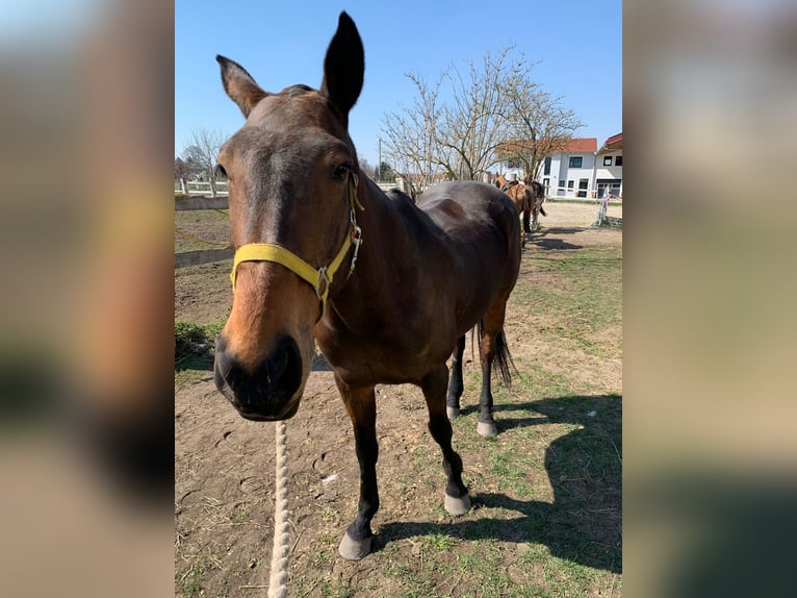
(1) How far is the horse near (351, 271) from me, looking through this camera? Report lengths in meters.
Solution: 1.97
